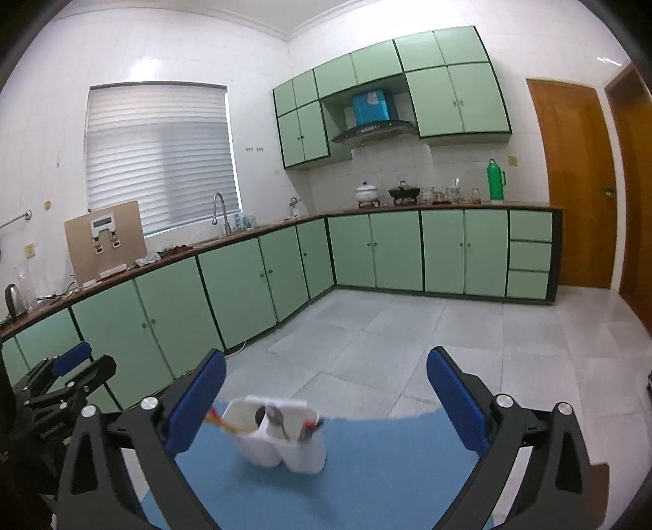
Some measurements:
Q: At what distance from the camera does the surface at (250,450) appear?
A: The depth is 311 mm.
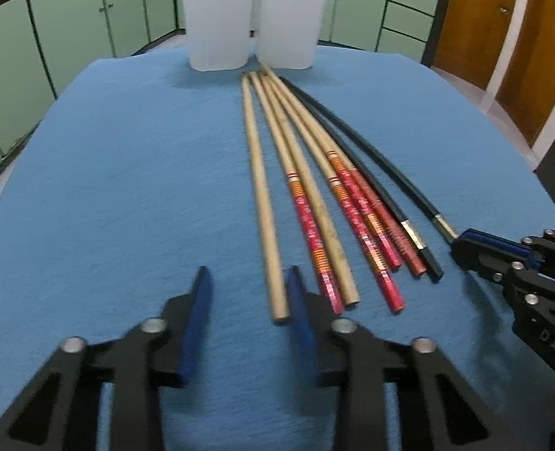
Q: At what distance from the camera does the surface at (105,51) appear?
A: The depth is 1133 mm.
